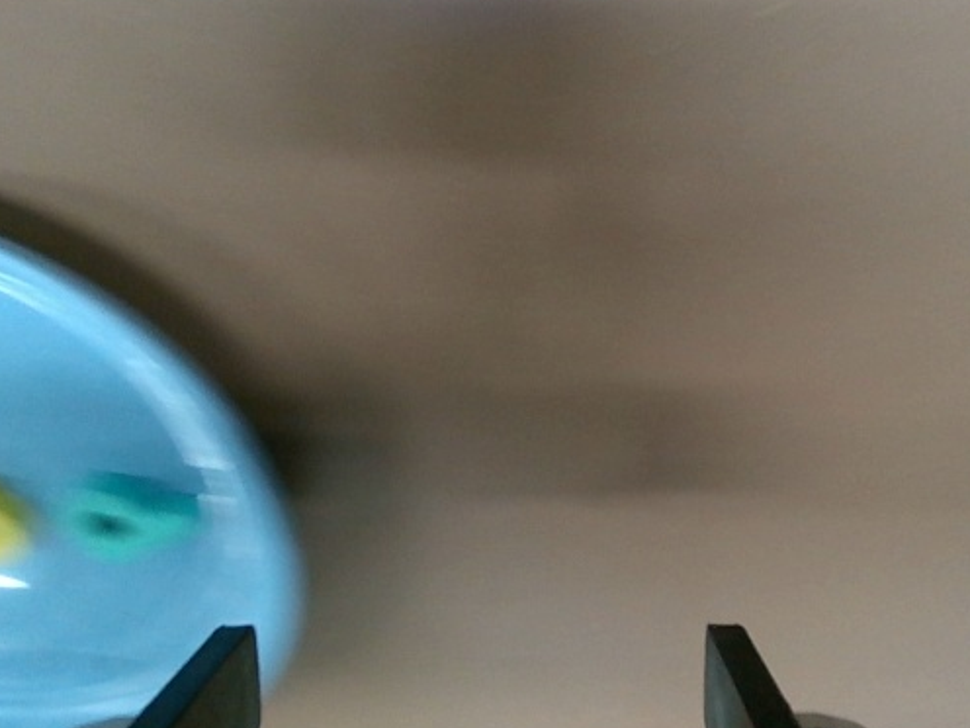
TCP vertical move in camera frame for the blue plate at column 16, row 366 = up
fingertip plane to the blue plate at column 16, row 366 = 0.032 metres
sideways offset of the blue plate at column 16, row 366 from fingertips = 0.121 metres left
